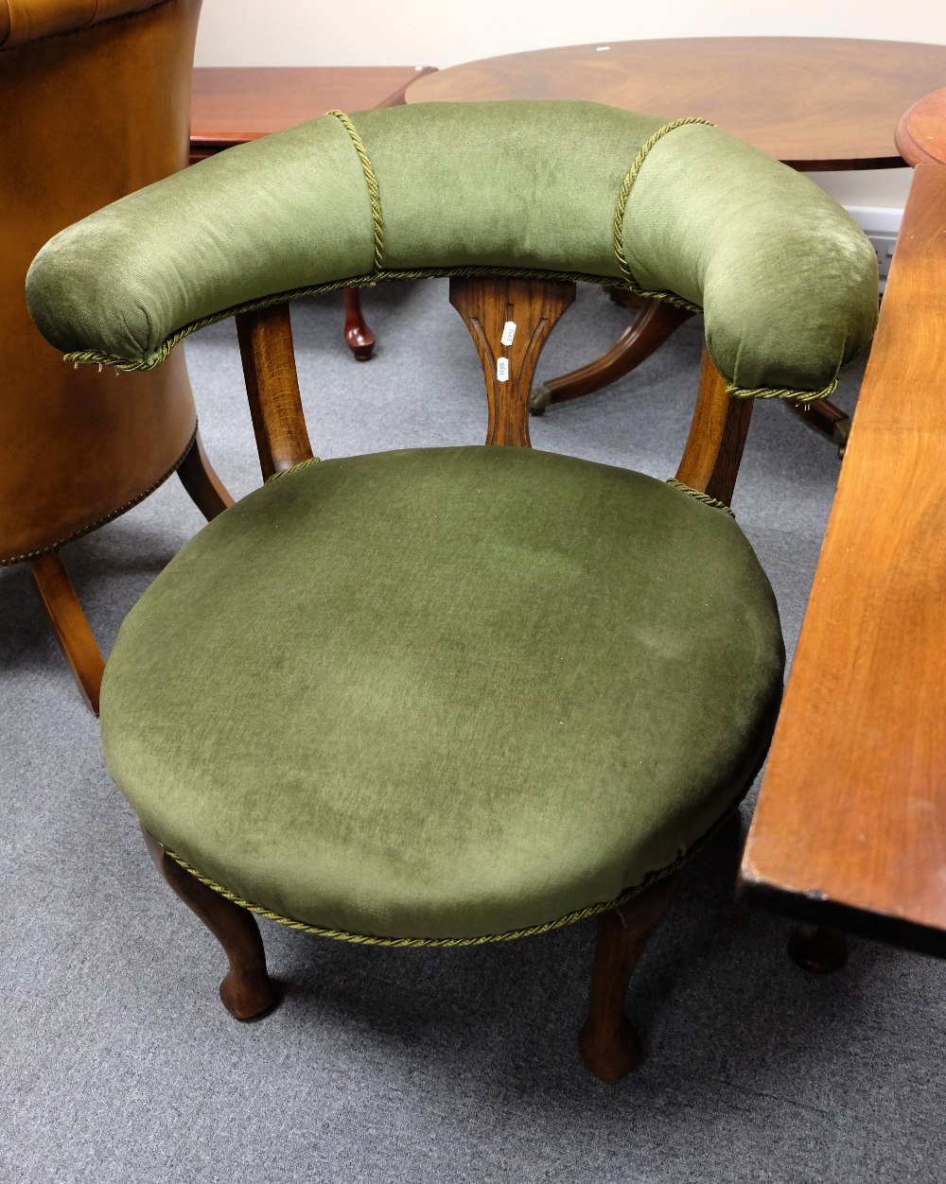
3D dist the round green seat cushion at (443,689) to the green upholstered chair at (427,564) = 0.5ft.
viewer distance to the curved upholstered backrest at (478,226) = 4.4ft.
nearer of the spot at (580,745) and the spot at (639,130) = The spot at (580,745).
Distance (the spot at (731,611), the curved upholstered backrest at (478,226)) = 1.3ft.
the round green seat cushion at (443,689) distance to camera = 3.8ft.
